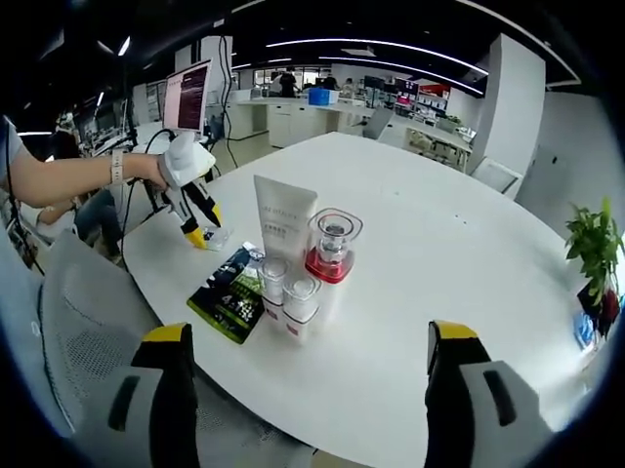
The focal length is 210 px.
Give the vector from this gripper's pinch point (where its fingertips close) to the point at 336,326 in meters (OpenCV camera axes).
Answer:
(0.024, 0.068, 0.125)

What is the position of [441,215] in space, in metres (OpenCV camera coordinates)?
(0.358, -0.048, 0.477)

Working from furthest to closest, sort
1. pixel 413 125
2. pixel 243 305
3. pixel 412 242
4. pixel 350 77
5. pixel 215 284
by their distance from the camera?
pixel 350 77 > pixel 413 125 > pixel 412 242 > pixel 215 284 > pixel 243 305

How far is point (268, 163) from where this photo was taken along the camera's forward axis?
669mm

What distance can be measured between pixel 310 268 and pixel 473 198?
776 millimetres

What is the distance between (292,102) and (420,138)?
2726 millimetres

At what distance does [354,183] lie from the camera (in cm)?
57.6

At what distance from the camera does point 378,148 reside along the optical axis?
2.966 ft

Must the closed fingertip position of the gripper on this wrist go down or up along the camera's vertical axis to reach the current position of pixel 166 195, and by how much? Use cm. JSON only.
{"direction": "up", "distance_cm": 11.6}

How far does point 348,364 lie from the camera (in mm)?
212

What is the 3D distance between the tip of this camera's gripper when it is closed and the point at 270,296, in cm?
7.9

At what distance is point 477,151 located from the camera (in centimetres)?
182.3

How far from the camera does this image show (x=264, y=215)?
7.15 inches

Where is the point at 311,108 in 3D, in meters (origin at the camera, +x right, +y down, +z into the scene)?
(0.012, -1.627, 2.324)

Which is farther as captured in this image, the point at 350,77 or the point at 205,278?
the point at 350,77

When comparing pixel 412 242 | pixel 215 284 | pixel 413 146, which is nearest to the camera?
pixel 215 284

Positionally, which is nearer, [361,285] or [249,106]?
[361,285]

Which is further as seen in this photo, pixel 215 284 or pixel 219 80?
pixel 219 80

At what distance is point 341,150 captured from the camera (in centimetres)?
81.9

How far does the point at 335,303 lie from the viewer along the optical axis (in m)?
0.205

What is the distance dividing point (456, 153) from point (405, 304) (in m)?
3.772

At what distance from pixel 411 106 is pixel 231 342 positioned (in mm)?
5186

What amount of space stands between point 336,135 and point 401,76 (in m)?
5.007

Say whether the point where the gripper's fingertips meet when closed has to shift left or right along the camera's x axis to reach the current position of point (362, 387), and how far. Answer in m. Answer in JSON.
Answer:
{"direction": "right", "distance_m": 0.051}

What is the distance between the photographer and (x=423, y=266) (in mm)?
339

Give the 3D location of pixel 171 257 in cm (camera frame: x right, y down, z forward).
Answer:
(-26.1, 4.6, 32.3)

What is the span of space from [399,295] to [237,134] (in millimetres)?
3851
